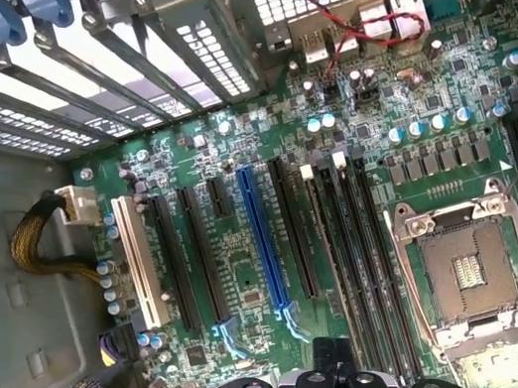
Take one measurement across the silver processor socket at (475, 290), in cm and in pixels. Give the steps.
Actual size ≈ 8.4 cm
Edge pixels: (450, 205), (490, 338)
Size in the image = √((490 − 450)² + (338 − 205)²) = 139 px
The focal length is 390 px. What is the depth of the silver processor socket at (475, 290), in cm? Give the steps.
Depth = focal length × actual size / size in the image = 390 × 8.4 / 139 = 23.6 cm
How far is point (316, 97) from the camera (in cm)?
24.6
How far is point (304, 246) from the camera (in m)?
0.24
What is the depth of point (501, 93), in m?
0.23
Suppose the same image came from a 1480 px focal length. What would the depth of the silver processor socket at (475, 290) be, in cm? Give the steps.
Depth = focal length × actual size / size in the image = 1480 × 8.4 / 139 = 89.4 cm
